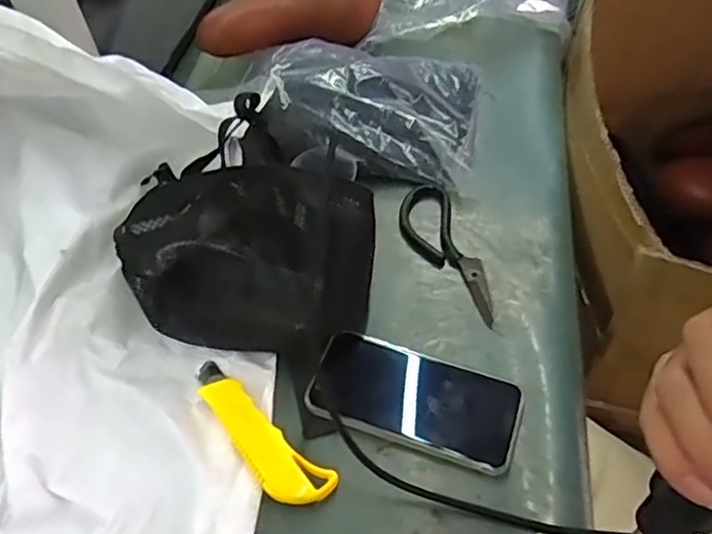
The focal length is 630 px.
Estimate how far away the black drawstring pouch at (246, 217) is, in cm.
53.2
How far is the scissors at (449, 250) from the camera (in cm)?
59.2
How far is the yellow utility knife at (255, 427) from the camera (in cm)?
48.7
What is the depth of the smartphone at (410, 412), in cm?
50.4
